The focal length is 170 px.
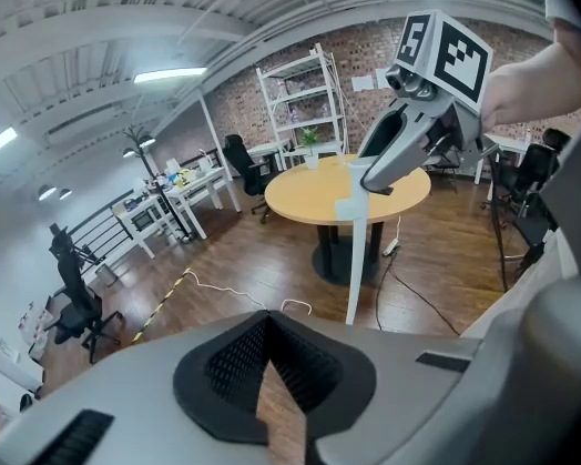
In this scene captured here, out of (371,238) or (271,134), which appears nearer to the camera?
(371,238)

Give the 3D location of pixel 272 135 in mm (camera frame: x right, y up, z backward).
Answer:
(-345, 2028, -3168)

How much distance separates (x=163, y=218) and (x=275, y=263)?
1.92 meters

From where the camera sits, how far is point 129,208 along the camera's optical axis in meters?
1.73

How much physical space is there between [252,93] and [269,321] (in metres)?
3.93

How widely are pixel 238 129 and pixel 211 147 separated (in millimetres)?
1219

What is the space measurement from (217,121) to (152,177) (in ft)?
9.05

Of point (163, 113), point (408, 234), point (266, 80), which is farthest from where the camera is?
point (163, 113)

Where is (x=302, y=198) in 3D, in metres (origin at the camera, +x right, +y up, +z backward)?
(0.061, 0.177, -0.848)

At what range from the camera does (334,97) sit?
2.17 meters

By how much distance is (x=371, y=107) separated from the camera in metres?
2.08

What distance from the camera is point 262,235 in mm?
1937

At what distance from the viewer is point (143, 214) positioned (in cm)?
285.2

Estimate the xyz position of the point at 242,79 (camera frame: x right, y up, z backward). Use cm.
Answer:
(-89.0, 313.9, -254.3)

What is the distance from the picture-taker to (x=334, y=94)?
7.031ft

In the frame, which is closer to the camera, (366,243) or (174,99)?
(366,243)

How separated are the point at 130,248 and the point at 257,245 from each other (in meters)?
2.79

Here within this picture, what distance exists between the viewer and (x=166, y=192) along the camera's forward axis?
186.3cm

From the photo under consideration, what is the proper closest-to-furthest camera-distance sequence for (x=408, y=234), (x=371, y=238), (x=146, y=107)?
(x=371, y=238) → (x=408, y=234) → (x=146, y=107)

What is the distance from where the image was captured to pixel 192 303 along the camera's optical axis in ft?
4.20

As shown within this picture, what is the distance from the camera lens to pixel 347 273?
1.30 metres

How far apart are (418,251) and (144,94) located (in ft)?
15.99

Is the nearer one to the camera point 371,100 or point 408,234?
point 408,234
